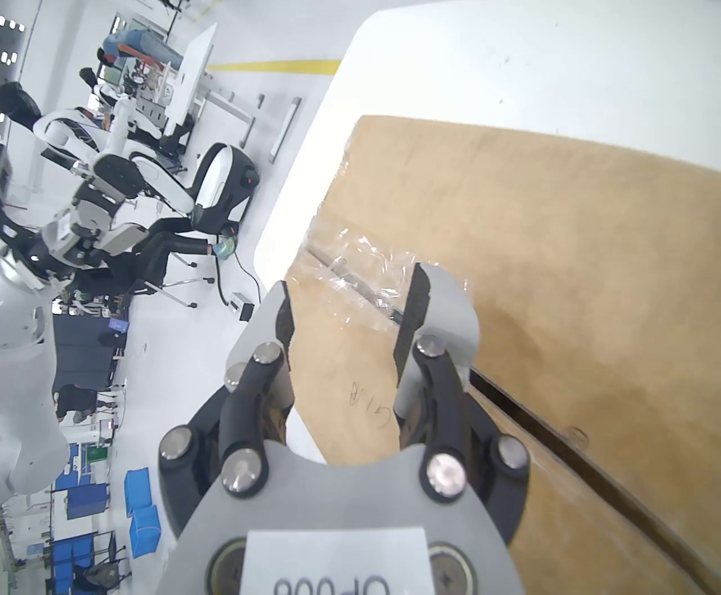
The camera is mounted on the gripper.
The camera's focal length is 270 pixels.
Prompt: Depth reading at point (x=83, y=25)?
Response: approx. 370.8 centimetres

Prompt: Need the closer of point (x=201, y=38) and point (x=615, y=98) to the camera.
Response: point (x=615, y=98)

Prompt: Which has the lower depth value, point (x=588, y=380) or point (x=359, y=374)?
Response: point (x=588, y=380)

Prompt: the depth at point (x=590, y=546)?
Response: approx. 8.1 centimetres

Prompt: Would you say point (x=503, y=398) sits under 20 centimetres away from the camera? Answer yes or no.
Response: yes

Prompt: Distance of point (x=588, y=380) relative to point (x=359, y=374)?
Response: approx. 11.9 centimetres

